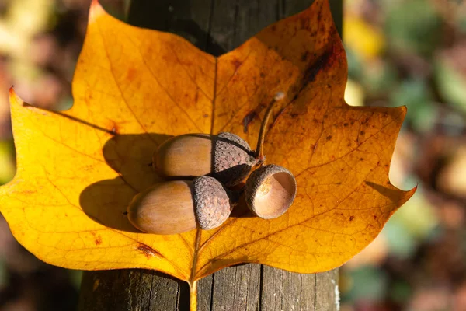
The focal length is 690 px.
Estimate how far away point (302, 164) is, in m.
0.23
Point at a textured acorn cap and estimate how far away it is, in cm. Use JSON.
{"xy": [270, 191], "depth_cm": 22.5}
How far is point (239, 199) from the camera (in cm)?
23.5
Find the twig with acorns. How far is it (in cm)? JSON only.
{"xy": [211, 182], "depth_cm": 22.5}
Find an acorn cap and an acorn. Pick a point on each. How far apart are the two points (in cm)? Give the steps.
Acorn cap: at (231, 158), depth: about 22.6 cm
Acorn: at (211, 154), depth: about 23.0 cm
Difference across the image: about 0.7 cm
Depth difference = 23.0 - 22.6 = 0.4 cm
Straight-line distance = sqrt(difference across the image^2 + depth difference^2) = sqrt(0.7^2 + 0.4^2) = 0.8 cm
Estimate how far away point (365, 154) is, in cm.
22.9
